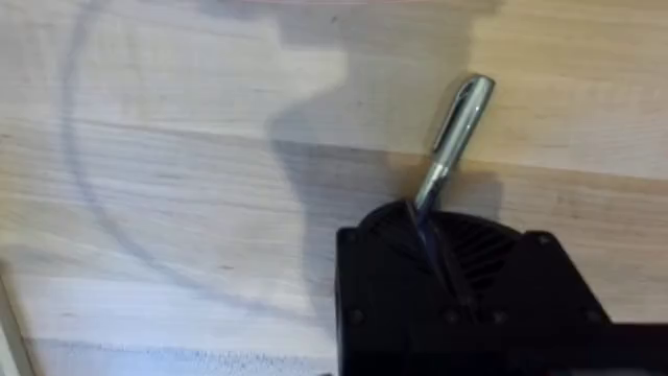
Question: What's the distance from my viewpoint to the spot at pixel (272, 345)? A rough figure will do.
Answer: 234 mm

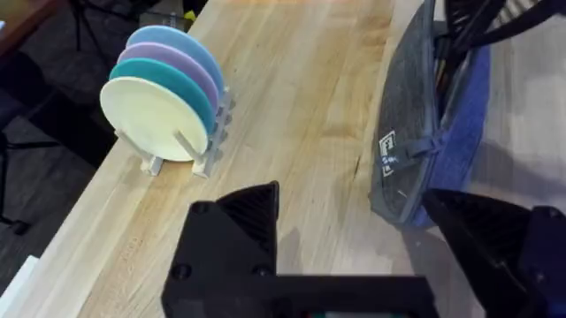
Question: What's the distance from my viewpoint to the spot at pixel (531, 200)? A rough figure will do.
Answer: 277 mm

